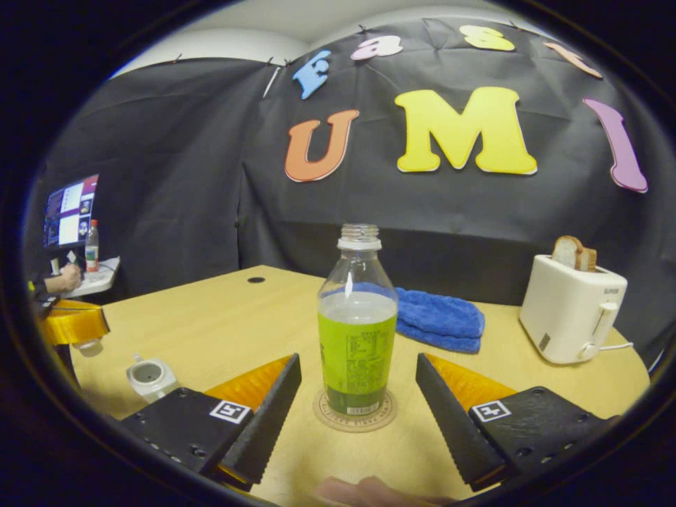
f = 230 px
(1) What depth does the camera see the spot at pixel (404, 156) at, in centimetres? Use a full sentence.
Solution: Relative to the camera, the spot at pixel (404, 156) sits at a depth of 53.6 centimeters.
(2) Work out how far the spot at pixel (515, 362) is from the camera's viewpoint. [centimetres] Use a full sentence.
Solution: The spot at pixel (515, 362) has a depth from the camera of 22.1 centimeters.
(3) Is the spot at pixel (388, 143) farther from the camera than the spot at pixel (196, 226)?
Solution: no
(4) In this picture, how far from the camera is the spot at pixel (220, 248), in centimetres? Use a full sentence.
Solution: The spot at pixel (220, 248) is at a depth of 106.9 centimeters.
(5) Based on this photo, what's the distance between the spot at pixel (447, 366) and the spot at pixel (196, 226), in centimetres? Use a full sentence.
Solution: Going straight from the spot at pixel (447, 366) to the spot at pixel (196, 226) covers 119.4 centimeters.
